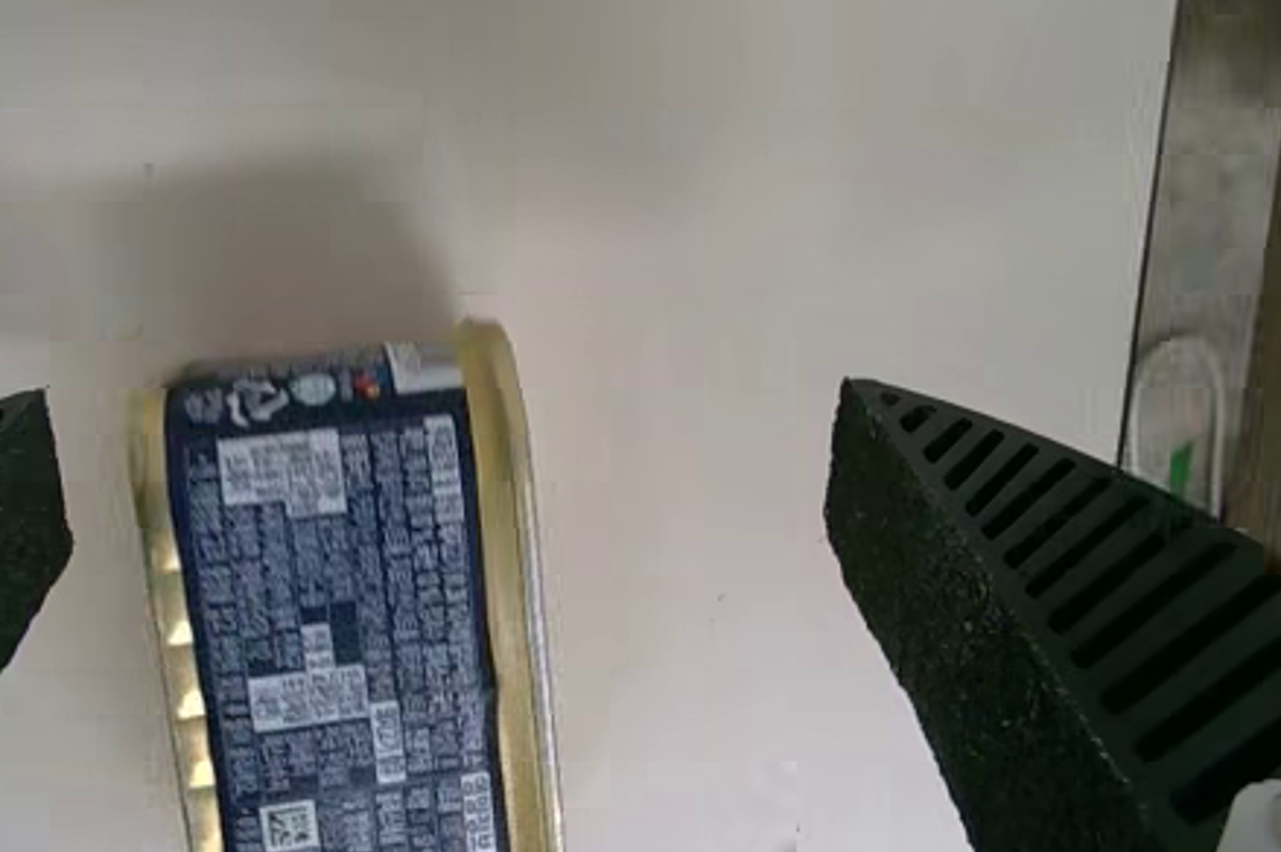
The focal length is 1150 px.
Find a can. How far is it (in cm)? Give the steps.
Location: (331, 500)
Edge pixels: (168, 695), (544, 648)
Apparent span = √((544 − 168)² + (695 − 648)²) = 379 px
True span ≈ 4.8 cm
Depth = focal length × true span ÷ apparent span = 1150 × 4.8 ÷ 379 = 14.6 cm
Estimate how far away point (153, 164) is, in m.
0.183
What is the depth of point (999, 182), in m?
0.217
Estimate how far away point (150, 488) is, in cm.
14.0
